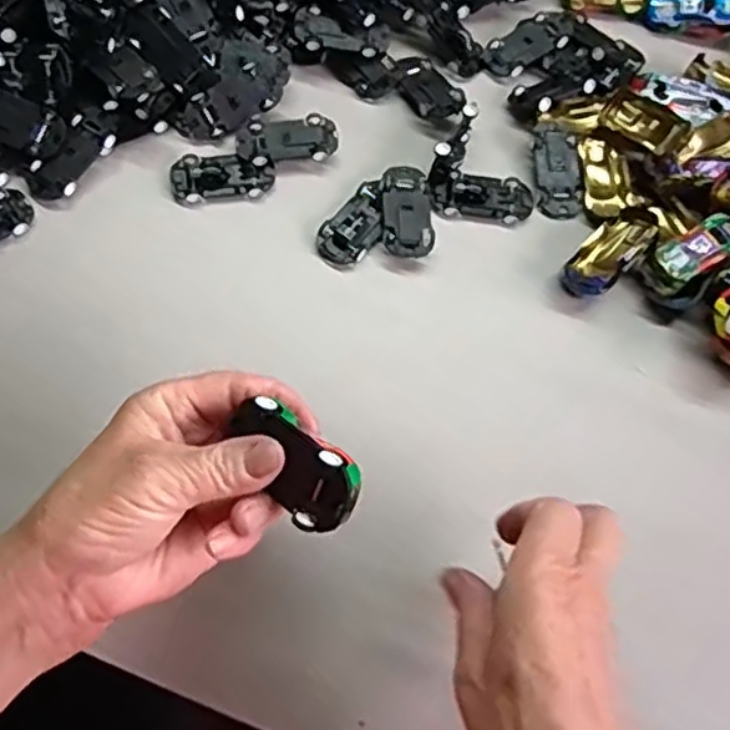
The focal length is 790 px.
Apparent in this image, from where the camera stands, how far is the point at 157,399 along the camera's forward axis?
336 mm

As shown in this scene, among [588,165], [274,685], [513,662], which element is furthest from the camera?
[588,165]

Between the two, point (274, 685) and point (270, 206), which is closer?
point (274, 685)

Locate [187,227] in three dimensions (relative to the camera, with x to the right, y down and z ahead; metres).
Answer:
(-0.110, -0.086, 0.474)

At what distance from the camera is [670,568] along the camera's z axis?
452 mm

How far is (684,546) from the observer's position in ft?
1.494

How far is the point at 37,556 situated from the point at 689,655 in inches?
13.38

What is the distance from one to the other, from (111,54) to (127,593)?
0.333 m

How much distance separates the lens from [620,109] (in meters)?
0.518

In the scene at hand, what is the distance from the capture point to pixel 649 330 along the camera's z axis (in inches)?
19.01

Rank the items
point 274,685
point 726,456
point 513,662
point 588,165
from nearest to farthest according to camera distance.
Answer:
1. point 513,662
2. point 274,685
3. point 726,456
4. point 588,165

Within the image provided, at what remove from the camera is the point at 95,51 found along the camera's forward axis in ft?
1.544

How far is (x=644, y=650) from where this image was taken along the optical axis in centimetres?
44.6

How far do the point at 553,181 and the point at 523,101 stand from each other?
65 mm

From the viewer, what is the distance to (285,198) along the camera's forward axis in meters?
0.489

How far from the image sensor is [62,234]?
0.462 metres

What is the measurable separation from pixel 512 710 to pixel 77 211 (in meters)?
0.357

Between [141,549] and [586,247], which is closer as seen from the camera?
[141,549]

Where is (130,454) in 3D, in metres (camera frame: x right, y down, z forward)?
(-0.093, 0.033, 0.312)

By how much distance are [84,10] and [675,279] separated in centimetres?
38.8

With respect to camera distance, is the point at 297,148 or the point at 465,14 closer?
the point at 297,148

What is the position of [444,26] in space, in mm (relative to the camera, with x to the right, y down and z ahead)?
(54, -237, 525)

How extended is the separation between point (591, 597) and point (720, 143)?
332mm
